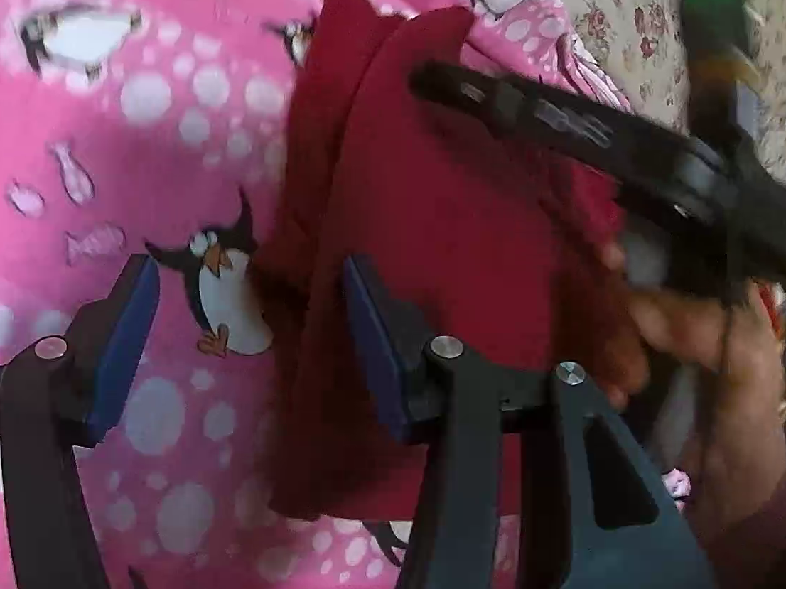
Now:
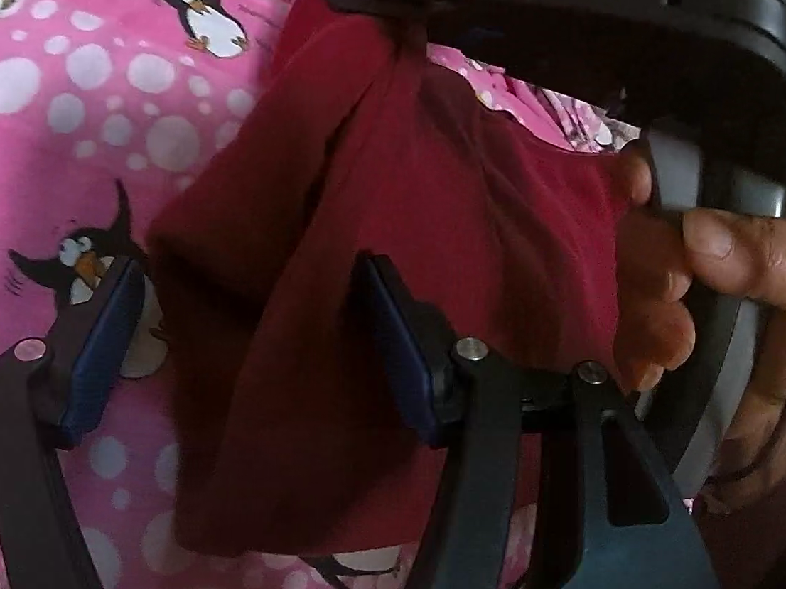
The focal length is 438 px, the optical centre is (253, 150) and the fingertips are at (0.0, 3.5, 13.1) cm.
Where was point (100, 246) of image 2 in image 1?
[224, 241]
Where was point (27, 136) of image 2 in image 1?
[161, 146]
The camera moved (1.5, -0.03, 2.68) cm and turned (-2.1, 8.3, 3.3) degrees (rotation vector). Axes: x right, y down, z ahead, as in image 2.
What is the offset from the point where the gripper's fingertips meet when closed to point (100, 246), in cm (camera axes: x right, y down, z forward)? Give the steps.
Same point in image 1: (224, 241)
Lens distortion: too large to triangulate
Depth ≈ 12.1 cm
Right of the camera ≈ -4.5 cm
Down from the camera ≈ 2.8 cm
Offset = (right, down, depth) - fingertips = (-4.5, 2.8, 12.1) - (0.0, 3.5, 13.1) = (-4.5, -0.7, -1.0) cm
Between the fingers? maybe
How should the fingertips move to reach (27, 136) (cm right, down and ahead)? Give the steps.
Same point in image 1: (161, 146)
Lens distortion: too large to triangulate
Depth ≈ 12.6 cm
Right of the camera ≈ -7.2 cm
Down from the camera ≈ -0.4 cm
Offset = (right, down, depth) - fingertips = (-7.2, -0.4, 12.6) - (0.0, 3.5, 13.1) = (-7.2, -3.9, -0.5) cm
Between the fingers? no
